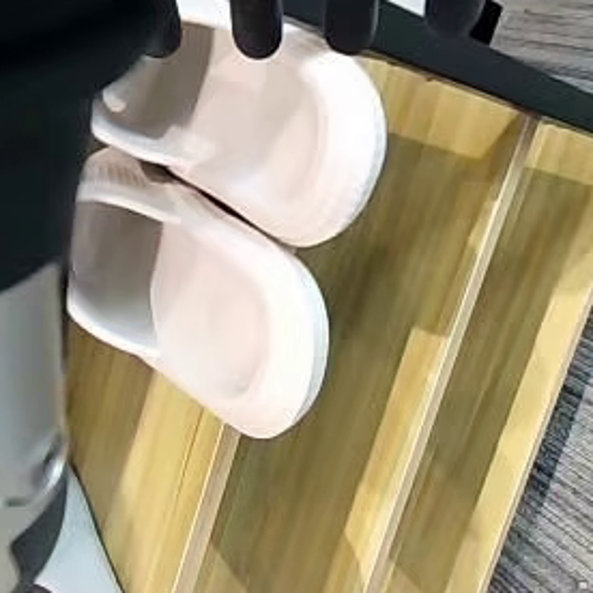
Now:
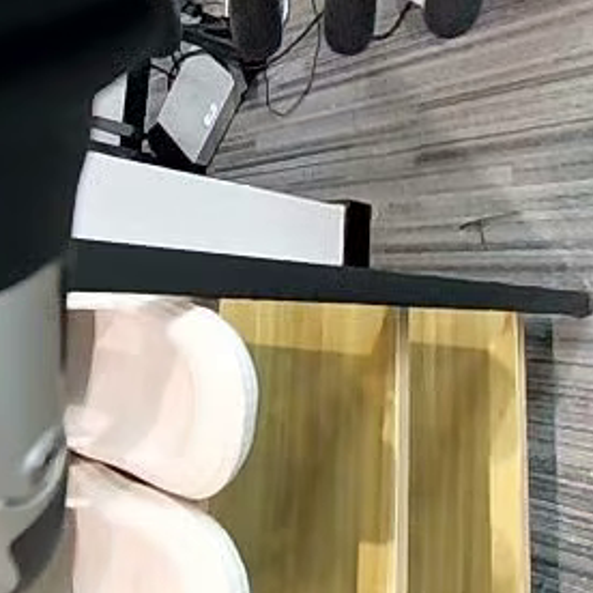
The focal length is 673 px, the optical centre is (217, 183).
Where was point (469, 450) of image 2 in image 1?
[536, 276]
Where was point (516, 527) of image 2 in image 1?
[560, 356]
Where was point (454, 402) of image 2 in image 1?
[537, 229]
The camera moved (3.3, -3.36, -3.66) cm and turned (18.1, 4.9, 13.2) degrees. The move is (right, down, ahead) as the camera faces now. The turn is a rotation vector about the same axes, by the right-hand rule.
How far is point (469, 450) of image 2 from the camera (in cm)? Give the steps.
Match in image 1: (536, 276)
Lens distortion: small
Without the rotation = (536, 276) rotated by (-18.1, -4.9, -13.2) degrees = (528, 424)
Shift in x = 528 - 469 = 59 px
Pixels from centre = 528 - 217 = 311 px
Depth = (focal length * move right - pixels from centre * move ahead) / shift = (673 * 3.3 - 311 * (-3.66)) / 59 = (2220.9 - (-1138.26)) / 59 = 3359.16 / 59 = 56.9 cm
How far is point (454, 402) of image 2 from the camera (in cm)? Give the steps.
Match in image 1: (537, 229)
Lens distortion: small
Without the rotation = (537, 229) rotated by (-18.1, -4.9, -13.2) degrees = (511, 375)
Shift in x = 511 - 454 = 57 px
Pixels from centre = 511 - 217 = 294 px
Depth = (focal length * move right - pixels from centre * move ahead) / shift = (673 * 3.3 - 294 * (-3.66)) / 57 = (2220.9 - (-1076.04)) / 57 = 3296.94 / 57 = 57.8 cm
